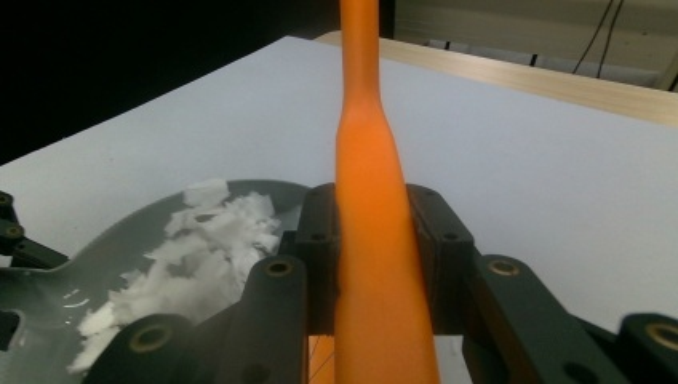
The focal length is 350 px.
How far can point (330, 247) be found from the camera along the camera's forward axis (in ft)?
0.255

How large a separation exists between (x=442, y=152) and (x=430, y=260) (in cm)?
21.8

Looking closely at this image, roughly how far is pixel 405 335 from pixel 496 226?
0.568 ft

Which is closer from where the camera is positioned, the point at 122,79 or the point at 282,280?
the point at 282,280

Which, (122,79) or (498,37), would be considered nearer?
(122,79)

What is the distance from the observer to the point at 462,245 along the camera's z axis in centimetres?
7.5

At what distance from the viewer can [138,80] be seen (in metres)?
0.629

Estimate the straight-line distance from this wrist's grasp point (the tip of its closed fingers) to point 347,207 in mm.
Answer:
13

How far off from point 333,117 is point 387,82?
0.086 meters

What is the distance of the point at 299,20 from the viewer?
884 mm

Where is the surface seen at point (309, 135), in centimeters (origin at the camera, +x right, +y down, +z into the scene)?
(-2.7, -5.3, 32.8)

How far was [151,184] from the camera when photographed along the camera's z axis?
11.92 inches

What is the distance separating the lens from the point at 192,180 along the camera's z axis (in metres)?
0.300

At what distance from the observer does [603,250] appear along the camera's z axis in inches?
7.82

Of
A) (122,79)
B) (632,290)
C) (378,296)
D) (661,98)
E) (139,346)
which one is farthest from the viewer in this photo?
(122,79)

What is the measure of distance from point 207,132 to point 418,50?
0.307 m

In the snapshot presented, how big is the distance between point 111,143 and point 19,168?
0.090m

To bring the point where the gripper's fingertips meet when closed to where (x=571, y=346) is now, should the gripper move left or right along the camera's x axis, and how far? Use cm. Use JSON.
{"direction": "right", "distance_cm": 2.5}

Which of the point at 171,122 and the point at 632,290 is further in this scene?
the point at 171,122

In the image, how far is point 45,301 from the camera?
0.186m

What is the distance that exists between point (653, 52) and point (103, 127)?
1435mm

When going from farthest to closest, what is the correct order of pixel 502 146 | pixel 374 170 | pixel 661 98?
pixel 661 98, pixel 502 146, pixel 374 170

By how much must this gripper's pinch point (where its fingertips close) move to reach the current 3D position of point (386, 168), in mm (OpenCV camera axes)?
(7, -14, 6)

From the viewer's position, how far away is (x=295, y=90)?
15.72 inches

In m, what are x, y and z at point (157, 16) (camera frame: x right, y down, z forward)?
(-0.326, -0.314, 0.621)

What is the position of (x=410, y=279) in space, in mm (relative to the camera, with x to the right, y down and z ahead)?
(17, 21, 81)

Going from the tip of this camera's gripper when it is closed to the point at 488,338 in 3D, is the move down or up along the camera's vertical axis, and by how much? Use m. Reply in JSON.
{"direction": "down", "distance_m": 0.021}
